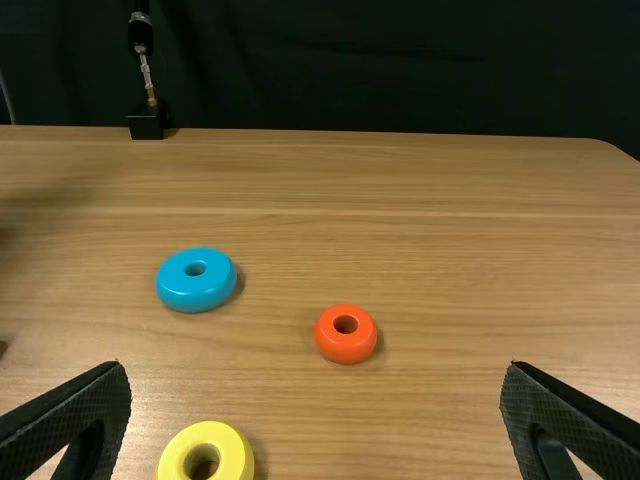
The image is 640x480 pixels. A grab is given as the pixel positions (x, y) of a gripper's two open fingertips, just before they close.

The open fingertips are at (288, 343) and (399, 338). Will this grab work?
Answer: Yes

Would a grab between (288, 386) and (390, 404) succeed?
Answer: No

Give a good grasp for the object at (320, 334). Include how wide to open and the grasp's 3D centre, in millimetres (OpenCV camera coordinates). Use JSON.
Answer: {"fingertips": [[299, 335], [390, 347]], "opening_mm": 64, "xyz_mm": [22, 71, 275]}

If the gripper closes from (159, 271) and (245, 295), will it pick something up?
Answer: Yes

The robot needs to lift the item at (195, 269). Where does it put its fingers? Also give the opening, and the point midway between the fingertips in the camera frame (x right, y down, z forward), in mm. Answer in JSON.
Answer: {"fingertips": [[144, 297], [248, 274]], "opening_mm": 84, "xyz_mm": [-94, 36, 316]}

